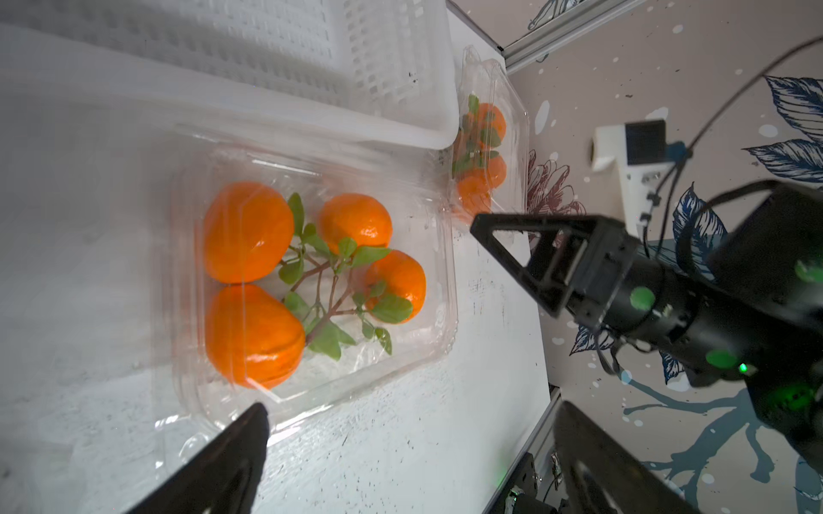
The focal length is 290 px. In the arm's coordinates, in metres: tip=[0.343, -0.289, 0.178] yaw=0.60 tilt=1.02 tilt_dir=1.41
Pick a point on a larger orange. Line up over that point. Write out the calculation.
Larger orange: at (255, 336)
Going straight down, the gripper lands at: (271, 372)
Offset right in the image ≈ -0.010 m
Offset up in the image ≈ 0.019 m
Image right, in the arm's axes = (cos(yaw), sin(yaw)) = (cos(0.60), sin(0.60)) = (0.825, 0.565)
Image up, in the arm's axes = (-sin(yaw), cos(yaw)) = (-0.565, 0.825)
Move = offset right * image right + offset up * image up = -0.010 * (0.825, 0.565) + 0.019 * (-0.565, 0.825) = (-0.019, 0.010) m
New position = tip + move = (0.343, -0.289) + (-0.019, 0.010) = (0.324, -0.279) m
Distance to move = sqrt((-0.019)^2 + 0.010^2) = 0.021 m
Lined up to begin with (within 0.02 m)? 0.021 >= 0.02, so no
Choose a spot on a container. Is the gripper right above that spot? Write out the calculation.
Container: at (490, 148)
Going straight down, the gripper lands at: (271, 372)
Offset right in the image ≈ 0.276 m
Offset up in the image ≈ 0.240 m
Image right, in the arm's axes = (cos(yaw), sin(yaw)) = (cos(0.60), sin(0.60)) = (0.825, 0.565)
Image up, in the arm's axes = (-sin(yaw), cos(yaw)) = (-0.565, 0.825)
Move = offset right * image right + offset up * image up = 0.276 * (0.825, 0.565) + 0.240 * (-0.565, 0.825) = (0.092, 0.354) m
New position = tip + move = (0.343, -0.289) + (0.092, 0.354) = (0.435, 0.065) m
Distance to move = sqrt(0.092^2 + 0.354^2) = 0.366 m
Lined up (within 0.02 m)? 0.366 >= 0.02, so no
